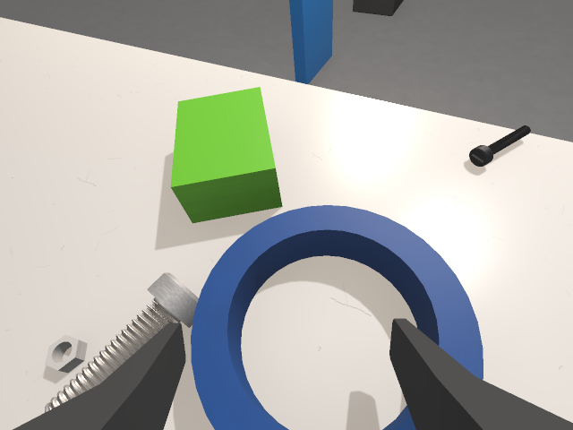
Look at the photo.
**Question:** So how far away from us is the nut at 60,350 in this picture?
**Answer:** 13.8 cm

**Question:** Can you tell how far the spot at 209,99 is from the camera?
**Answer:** 19.1 cm

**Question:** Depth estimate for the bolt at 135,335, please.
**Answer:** 12.3 cm

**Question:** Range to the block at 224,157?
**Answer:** 16.0 cm

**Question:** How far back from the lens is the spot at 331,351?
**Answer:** 13.0 cm

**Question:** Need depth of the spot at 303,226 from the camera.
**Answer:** 13.9 cm

